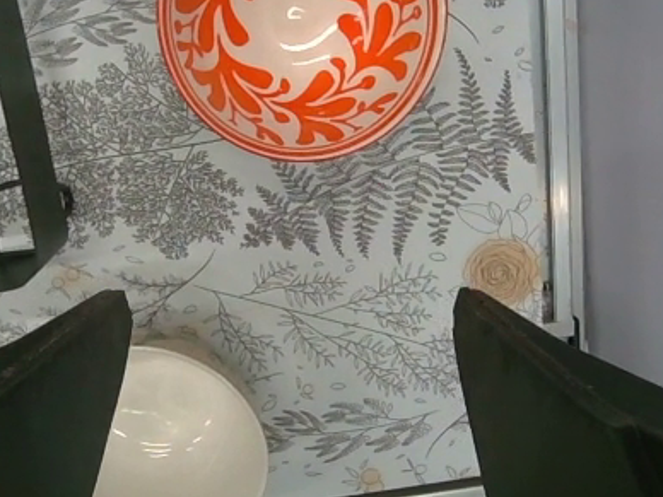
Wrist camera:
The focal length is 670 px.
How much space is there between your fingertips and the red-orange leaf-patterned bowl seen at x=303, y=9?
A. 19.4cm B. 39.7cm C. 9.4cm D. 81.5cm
A. 19.4cm
